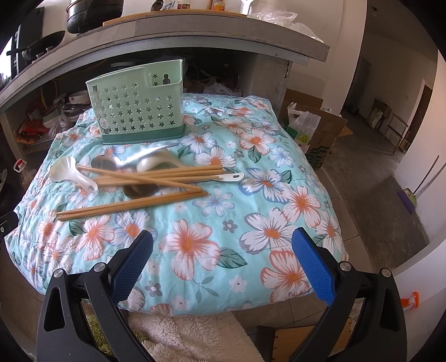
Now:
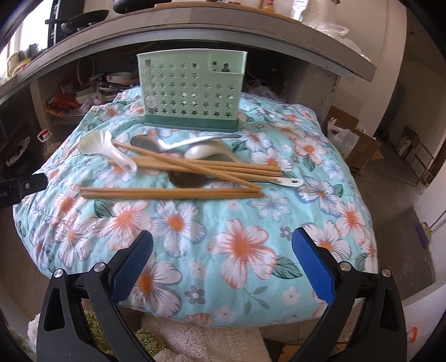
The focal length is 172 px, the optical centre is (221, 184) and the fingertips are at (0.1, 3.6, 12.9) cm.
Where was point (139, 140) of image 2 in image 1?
[98, 161]
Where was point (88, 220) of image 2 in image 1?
[66, 239]
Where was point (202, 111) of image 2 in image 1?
[148, 124]
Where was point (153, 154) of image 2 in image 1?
[110, 172]
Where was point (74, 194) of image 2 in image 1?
[52, 219]
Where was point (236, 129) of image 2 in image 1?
[182, 135]
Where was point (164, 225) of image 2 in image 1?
[124, 233]
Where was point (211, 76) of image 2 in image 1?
[149, 91]
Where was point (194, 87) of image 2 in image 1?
[137, 103]
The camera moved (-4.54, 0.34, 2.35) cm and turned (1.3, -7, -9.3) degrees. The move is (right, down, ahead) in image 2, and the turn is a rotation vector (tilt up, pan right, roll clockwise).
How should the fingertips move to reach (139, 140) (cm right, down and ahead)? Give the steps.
In image 1: (98, 161)
Lens distortion: too large to triangulate
Depth ≈ 24.7 cm
Right of the camera ≈ -13.1 cm
Down from the camera ≈ -7.0 cm
Offset = (right, down, depth) - fingertips = (-13.1, -7.0, 24.7) - (0.1, 3.6, 12.9) = (-13.2, -10.6, 11.8) cm
Between the fingers? no
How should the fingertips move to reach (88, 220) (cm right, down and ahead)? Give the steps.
In image 1: (66, 239)
Lens distortion: too large to triangulate
Depth ≈ 14.9 cm
Right of the camera ≈ -15.1 cm
Down from the camera ≈ 4.1 cm
Offset = (right, down, depth) - fingertips = (-15.1, 4.1, 14.9) - (0.1, 3.6, 12.9) = (-15.2, 0.5, 2.0) cm
Between the fingers? no
